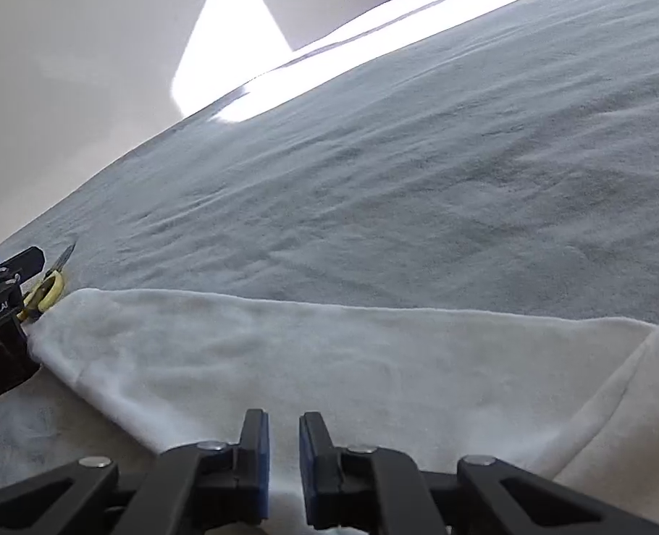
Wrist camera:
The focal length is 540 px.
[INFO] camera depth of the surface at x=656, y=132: 9.8 inches
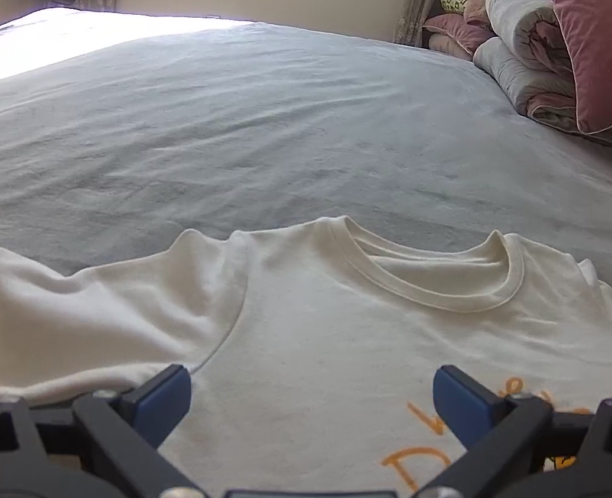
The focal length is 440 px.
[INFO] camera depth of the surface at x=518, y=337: 10.2 inches
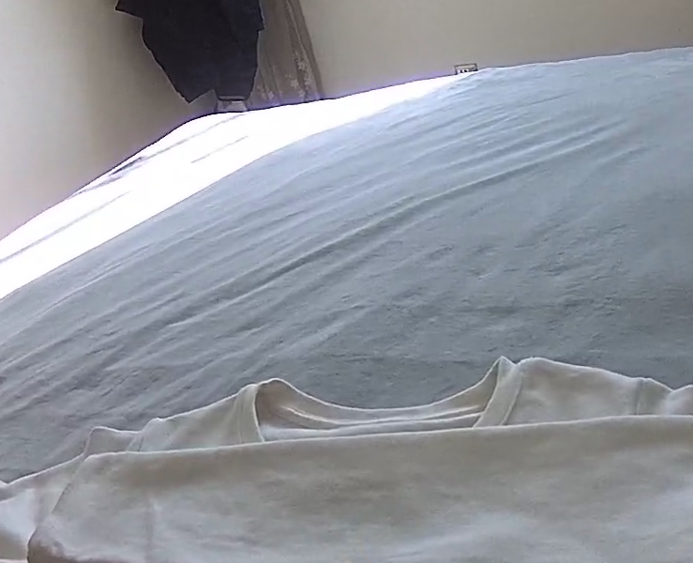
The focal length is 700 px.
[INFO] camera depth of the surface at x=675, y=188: 20.6 inches
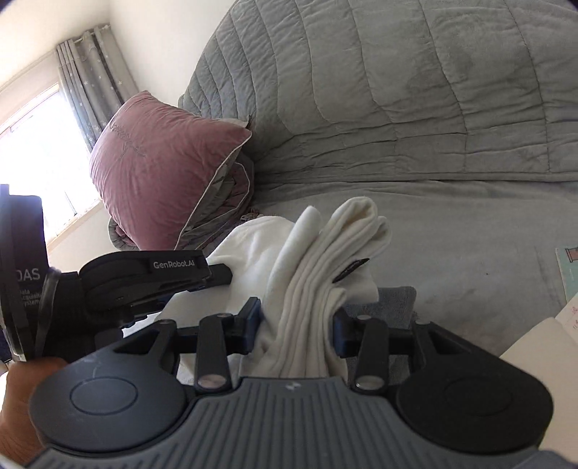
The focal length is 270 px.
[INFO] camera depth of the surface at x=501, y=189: 11.1 inches
